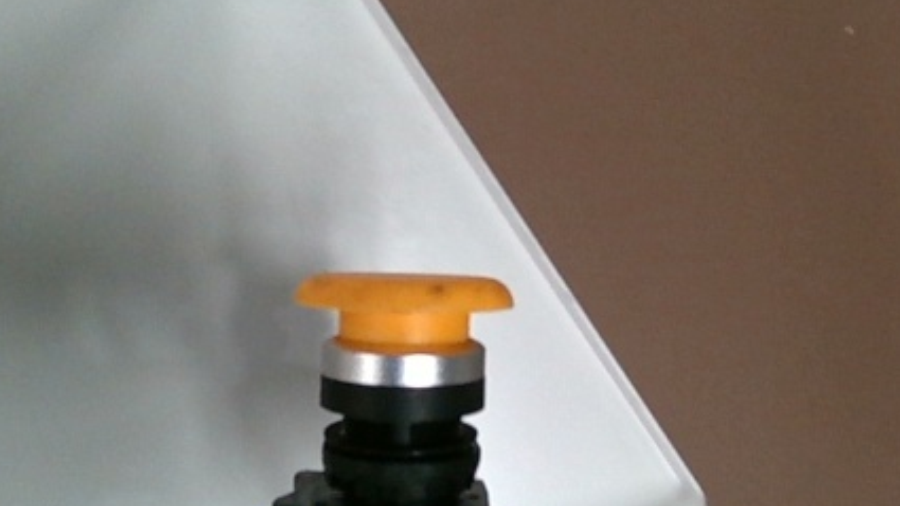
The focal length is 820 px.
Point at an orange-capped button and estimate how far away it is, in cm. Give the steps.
Pixel: (392, 314)
Endpoints: (404, 274), (404, 352)
Span in the image = 352 − 274 = 78 px
Physical span ≈ 1.4 cm
Distance from the camera = focal length × physical span / span in the image = 820 × 1.4 / 78 = 14.7 cm
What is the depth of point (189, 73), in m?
0.248
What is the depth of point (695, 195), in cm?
49.0
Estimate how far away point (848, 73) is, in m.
0.514
